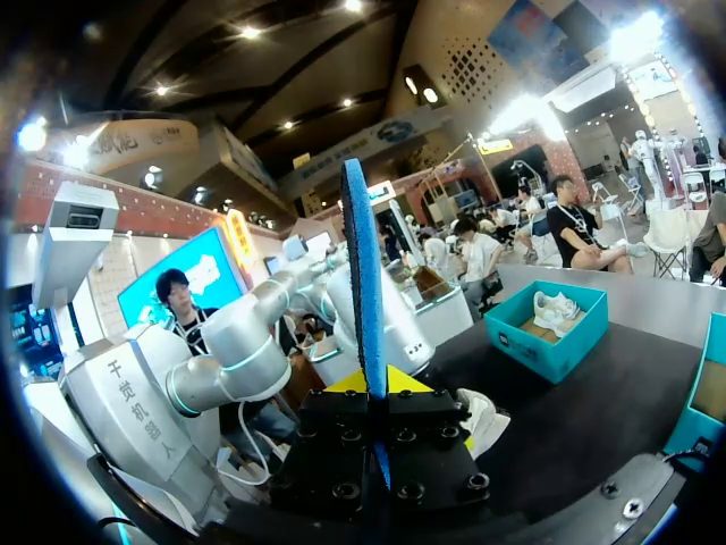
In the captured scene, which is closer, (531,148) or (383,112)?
(531,148)

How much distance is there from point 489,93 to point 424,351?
6.384 m

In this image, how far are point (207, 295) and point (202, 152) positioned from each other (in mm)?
4223

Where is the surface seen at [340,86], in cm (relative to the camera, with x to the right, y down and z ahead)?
(-100.5, -499.9, 467.2)

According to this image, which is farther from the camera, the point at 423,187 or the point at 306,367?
the point at 423,187

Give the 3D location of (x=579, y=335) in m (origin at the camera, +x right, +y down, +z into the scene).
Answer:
(0.544, 0.154, 0.469)

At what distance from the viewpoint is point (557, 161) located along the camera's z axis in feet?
12.669

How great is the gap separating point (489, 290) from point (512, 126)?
489.3cm

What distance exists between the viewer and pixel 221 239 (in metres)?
1.253

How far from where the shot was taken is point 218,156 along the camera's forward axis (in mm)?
3440

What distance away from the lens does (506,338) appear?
69.8cm

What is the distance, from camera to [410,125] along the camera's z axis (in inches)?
230.55

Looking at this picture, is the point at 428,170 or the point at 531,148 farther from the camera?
the point at 428,170

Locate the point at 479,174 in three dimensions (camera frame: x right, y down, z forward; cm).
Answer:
(274.2, -288.2, 571.8)

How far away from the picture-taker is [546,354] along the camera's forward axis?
0.500m

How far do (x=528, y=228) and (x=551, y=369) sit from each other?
3694mm

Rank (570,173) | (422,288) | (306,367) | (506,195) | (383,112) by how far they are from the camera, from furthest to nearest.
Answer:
(383,112) → (506,195) → (570,173) → (306,367) → (422,288)

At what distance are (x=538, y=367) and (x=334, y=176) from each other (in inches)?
284.52

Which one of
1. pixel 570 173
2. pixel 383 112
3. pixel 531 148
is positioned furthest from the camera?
pixel 383 112

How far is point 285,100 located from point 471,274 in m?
5.730

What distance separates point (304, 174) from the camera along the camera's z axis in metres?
6.561

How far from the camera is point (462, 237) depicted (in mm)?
2513

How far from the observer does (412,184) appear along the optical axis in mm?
6747
